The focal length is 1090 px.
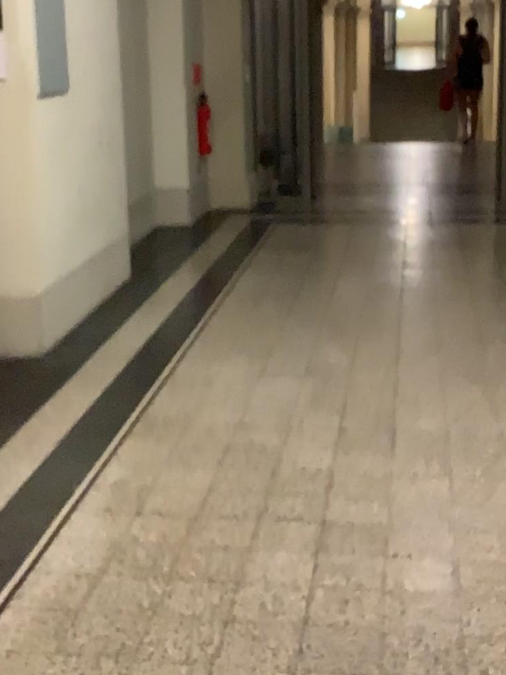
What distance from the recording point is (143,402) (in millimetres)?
4537

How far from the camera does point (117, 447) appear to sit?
4063mm

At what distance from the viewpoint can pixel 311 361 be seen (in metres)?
5.02

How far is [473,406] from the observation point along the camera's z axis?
4.39 meters

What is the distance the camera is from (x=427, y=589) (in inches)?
119

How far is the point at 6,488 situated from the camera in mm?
3740

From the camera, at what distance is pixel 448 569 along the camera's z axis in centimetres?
313

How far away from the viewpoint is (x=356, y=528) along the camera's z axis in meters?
3.38
